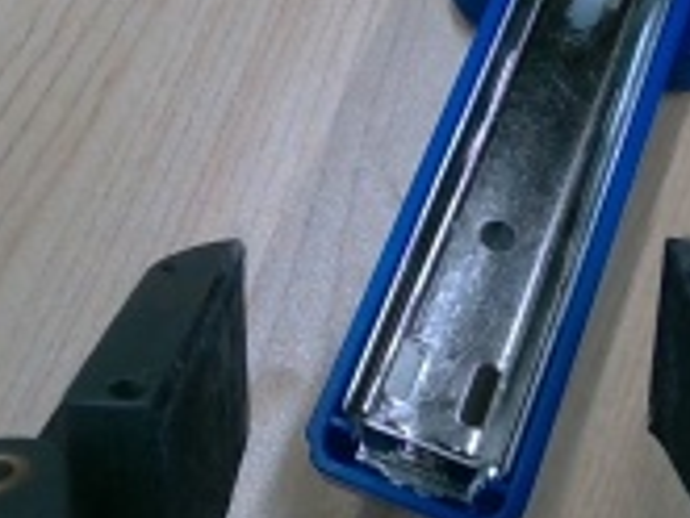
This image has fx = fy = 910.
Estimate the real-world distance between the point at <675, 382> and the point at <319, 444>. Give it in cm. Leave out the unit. 3.8
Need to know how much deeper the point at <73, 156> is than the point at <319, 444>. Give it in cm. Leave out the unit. 5.5
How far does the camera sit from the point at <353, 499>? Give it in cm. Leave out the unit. 13.3
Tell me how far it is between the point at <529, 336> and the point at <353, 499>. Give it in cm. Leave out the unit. 4.5
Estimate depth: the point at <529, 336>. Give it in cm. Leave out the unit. 10.2
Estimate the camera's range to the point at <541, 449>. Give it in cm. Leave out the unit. 10.1
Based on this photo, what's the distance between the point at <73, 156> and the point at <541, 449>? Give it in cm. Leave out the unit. 9.5
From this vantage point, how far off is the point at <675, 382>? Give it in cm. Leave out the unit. 9.4
